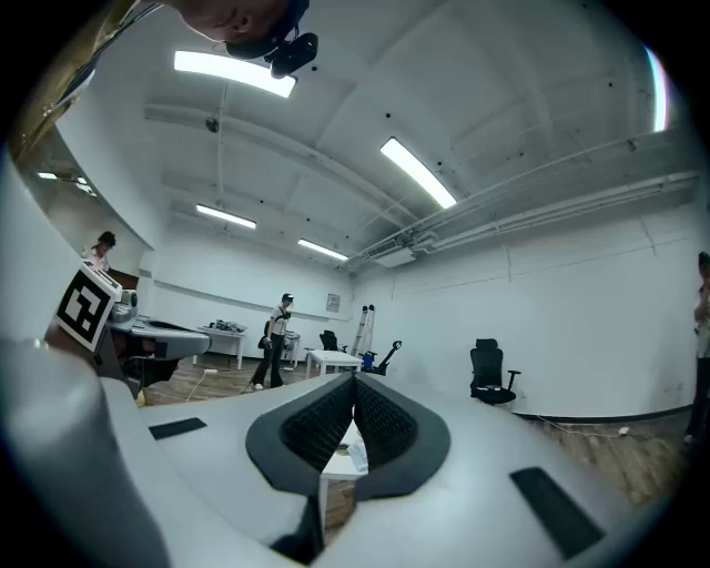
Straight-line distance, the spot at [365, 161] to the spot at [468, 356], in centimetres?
My estimate is 354.5 centimetres.
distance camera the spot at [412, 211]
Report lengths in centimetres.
I'd say 308.5 centimetres.
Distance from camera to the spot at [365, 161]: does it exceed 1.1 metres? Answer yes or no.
yes
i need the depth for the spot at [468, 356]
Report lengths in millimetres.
It's 2383 millimetres away.
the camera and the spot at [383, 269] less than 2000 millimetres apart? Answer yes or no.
no
